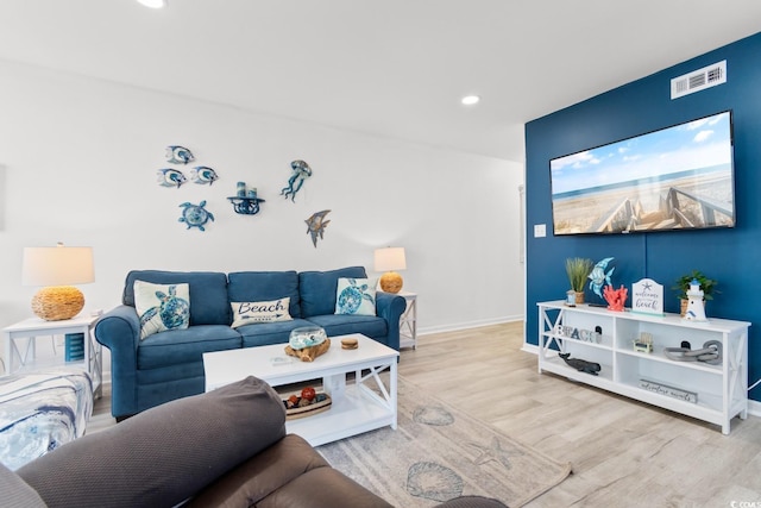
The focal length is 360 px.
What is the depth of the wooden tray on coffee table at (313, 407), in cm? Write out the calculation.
Endpoints: (286, 418), (331, 397)
Real size ≈ 28.5 cm
Apparent size = sqrt((331 - 286)^2 + (418 - 397)^2) = 50 px
Distance = focal length * real size / apparent size = 360 * 28.5 / 50 = 205.2 cm
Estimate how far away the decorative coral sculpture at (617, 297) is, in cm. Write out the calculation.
Endpoints: (621, 285), (621, 311)
Real size ≈ 19.9 cm
Apparent size = 311 - 285 = 26 px
Distance = focal length * real size / apparent size = 360 * 19.9 / 26 = 275.5 cm
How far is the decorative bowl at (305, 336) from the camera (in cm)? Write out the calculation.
Endpoints: (288, 341), (326, 332)
Real size ≈ 22.5 cm
Apparent size = sqrt((326 - 288)^2 + (341 - 332)^2) = 39 px
Distance = focal length * real size / apparent size = 360 * 22.5 / 39 = 207.7 cm
